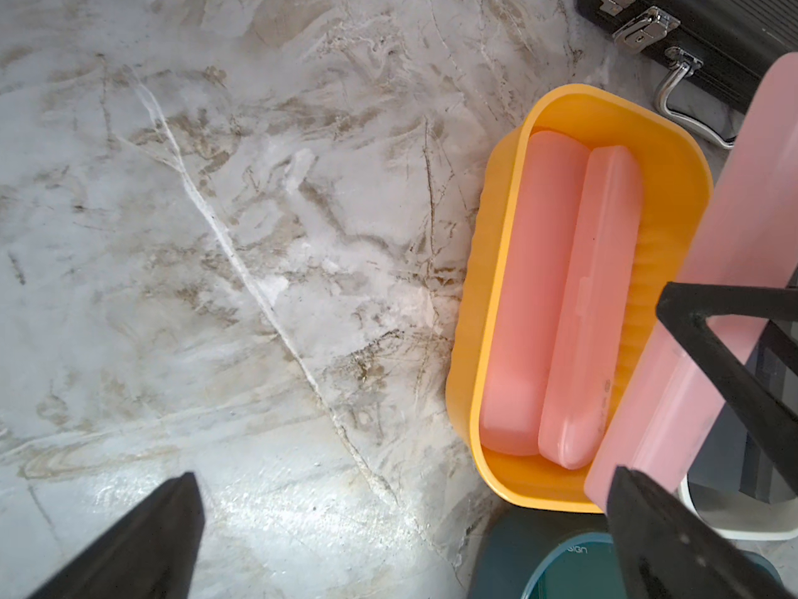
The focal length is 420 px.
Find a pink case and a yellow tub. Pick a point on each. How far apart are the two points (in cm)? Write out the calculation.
Pink case: pixel (585, 341), depth ≈ 28.8 cm
Yellow tub: pixel (582, 112), depth ≈ 28.5 cm
Offset in the image plane ≈ 14.5 cm
Depth offset = 28.8 - 28.5 = 0.3 cm
Total distance = √(offset in the image plane² + depth offset²) = √(14.5² + 0.3²) = 14.5 cm
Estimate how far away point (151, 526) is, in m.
0.077
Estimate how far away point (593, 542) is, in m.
0.263
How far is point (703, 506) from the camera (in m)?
0.324
